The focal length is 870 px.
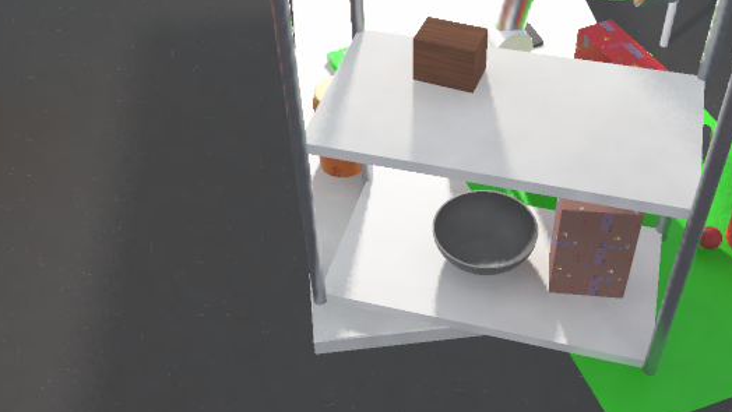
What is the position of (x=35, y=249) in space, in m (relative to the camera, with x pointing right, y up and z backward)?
(-0.937, -0.121, -2.509)

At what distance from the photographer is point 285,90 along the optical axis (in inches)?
35.94

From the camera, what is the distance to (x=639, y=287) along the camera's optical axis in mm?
1150

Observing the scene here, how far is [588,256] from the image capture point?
1089 millimetres

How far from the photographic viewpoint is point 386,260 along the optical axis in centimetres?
120.3

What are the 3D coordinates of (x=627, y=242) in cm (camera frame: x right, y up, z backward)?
(31.9, -4.4, -106.0)

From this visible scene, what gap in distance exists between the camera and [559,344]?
109.9 centimetres

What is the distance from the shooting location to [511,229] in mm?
1215

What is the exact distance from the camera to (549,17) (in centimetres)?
161.1

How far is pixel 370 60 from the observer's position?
107.4cm

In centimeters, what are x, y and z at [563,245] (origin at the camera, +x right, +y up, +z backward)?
(24.5, -4.8, -108.0)

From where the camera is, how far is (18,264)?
247.2cm
